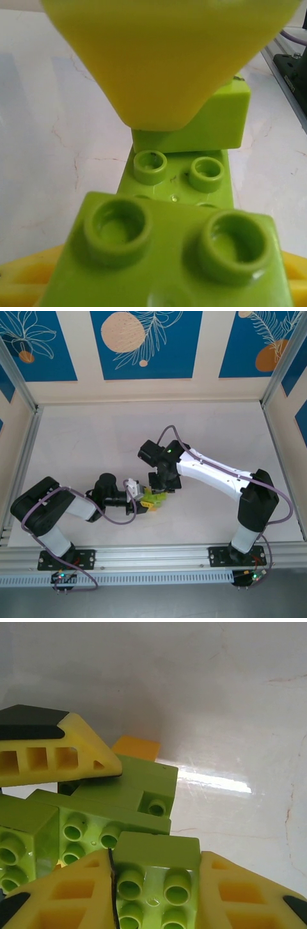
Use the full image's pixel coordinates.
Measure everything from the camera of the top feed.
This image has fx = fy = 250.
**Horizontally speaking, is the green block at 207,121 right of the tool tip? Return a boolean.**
true

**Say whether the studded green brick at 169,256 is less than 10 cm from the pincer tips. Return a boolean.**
true

